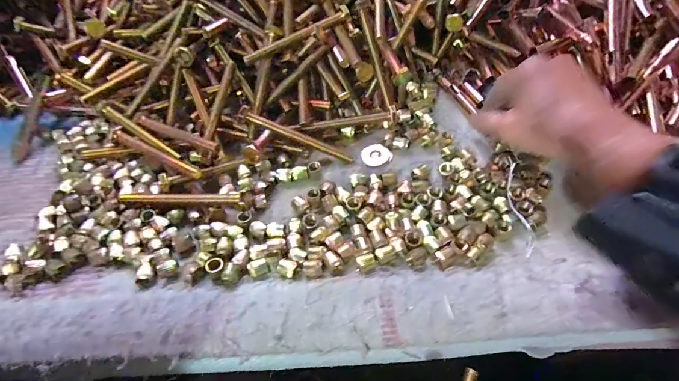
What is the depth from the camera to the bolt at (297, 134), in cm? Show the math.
Edges: (242, 114), (353, 160)
True size parallel to the image plane ≈ 10.6 cm
Apparent size = √((353 - 242)² + (160 - 114)²) = 120 px
Focal length ≈ 360 px
Distance from the camera = focal length × true size / apparent size = 360 × 10.6 / 120 = 31.8 cm
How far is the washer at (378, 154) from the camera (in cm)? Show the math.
Edges: (360, 155), (393, 155)
True size parallel to the image plane ≈ 3.0 cm
Apparent size = 393 - 360 = 33 px
Distance from the camera = focal length × true size / apparent size = 360 × 3.0 / 33 = 32.7 cm
